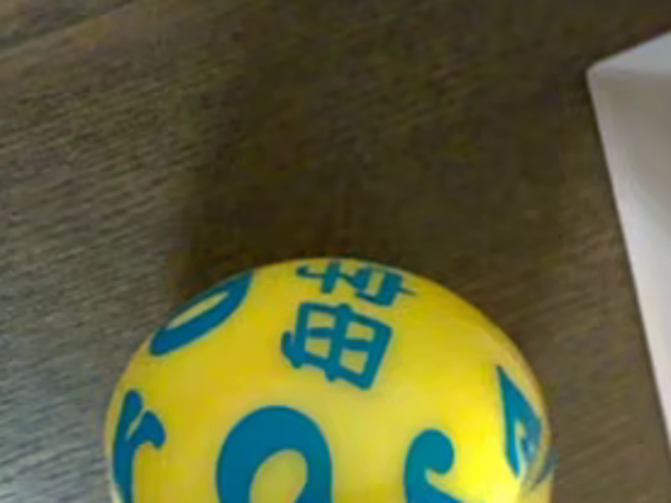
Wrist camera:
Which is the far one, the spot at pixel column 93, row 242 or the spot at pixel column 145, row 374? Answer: spot at pixel column 93, row 242
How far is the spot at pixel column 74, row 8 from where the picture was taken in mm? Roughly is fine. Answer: 113
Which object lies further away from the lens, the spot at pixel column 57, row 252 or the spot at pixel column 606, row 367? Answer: spot at pixel column 606, row 367
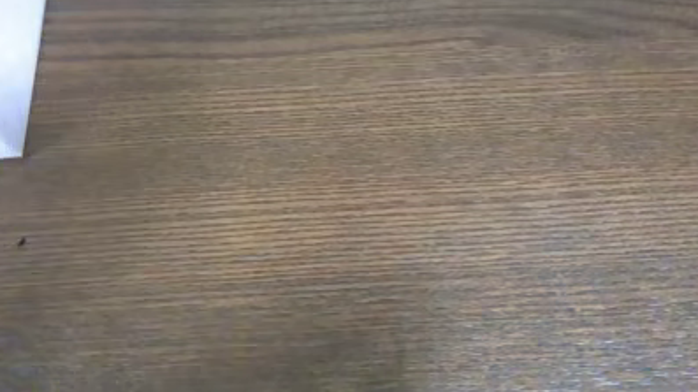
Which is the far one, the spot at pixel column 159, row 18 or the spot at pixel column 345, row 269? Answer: spot at pixel column 159, row 18
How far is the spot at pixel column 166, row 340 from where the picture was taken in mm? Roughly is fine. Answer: 176
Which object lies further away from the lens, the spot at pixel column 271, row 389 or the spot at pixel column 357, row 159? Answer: spot at pixel column 357, row 159
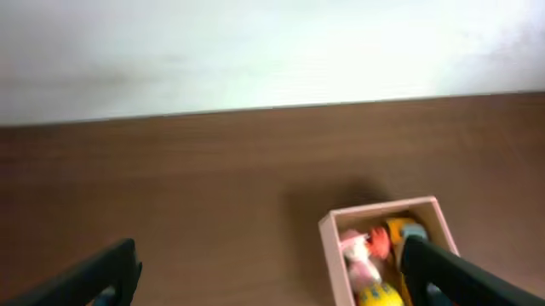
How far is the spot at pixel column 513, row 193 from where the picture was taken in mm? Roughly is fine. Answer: 590
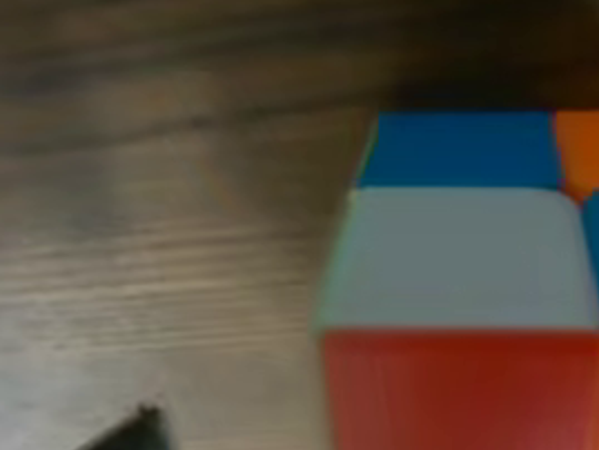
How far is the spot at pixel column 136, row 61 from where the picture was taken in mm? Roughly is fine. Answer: 110
